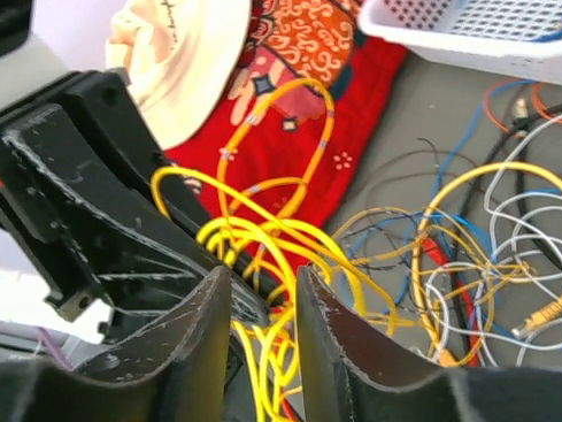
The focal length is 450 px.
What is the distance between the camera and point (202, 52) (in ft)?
1.809

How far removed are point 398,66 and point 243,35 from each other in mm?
196

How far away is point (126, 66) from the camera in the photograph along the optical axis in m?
0.608

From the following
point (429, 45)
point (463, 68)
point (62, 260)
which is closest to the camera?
point (62, 260)

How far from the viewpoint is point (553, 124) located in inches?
17.23

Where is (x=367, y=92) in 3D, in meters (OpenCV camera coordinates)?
(0.105, -0.145, 0.554)

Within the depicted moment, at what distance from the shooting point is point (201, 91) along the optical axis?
0.552m

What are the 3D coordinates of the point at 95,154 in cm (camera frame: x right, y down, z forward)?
(-7.3, -2.2, 17.6)

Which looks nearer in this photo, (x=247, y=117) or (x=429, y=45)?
(x=429, y=45)

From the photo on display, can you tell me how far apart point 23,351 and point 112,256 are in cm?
75.4

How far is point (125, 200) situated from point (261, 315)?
7.2 cm

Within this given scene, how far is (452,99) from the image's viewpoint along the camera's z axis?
526 mm

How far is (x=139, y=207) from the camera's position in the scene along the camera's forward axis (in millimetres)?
180

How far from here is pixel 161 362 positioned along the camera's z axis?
0.073m

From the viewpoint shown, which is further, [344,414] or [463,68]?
[463,68]

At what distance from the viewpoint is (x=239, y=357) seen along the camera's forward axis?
0.563 meters

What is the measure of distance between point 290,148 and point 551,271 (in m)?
0.303

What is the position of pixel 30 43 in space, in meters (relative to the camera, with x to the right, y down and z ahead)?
(-0.104, -0.070, 0.185)

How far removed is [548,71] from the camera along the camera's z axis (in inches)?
16.52

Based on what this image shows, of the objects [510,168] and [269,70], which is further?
[269,70]

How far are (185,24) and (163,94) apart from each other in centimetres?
9.3

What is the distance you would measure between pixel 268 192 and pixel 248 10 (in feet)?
0.742

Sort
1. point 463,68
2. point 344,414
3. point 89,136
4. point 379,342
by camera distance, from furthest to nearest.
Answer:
point 463,68 → point 89,136 → point 379,342 → point 344,414
